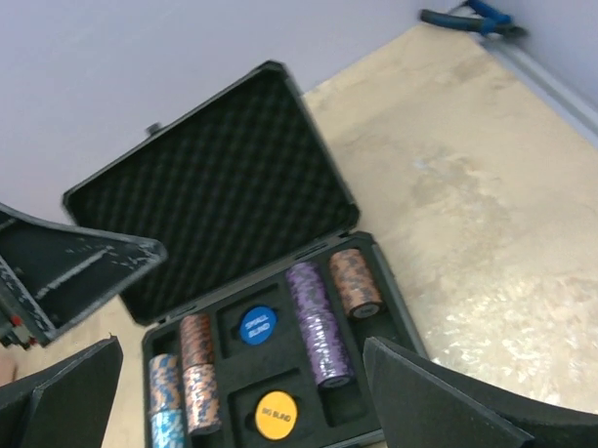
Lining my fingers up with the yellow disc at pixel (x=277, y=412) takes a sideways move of 3 centimetres to the right.
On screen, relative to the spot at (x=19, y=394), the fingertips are higher.
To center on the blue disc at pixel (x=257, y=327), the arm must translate right.
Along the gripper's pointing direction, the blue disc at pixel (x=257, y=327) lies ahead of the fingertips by 22 centimetres.
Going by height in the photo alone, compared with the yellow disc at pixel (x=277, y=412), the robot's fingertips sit higher.
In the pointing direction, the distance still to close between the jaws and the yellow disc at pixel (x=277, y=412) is 13 centimetres.
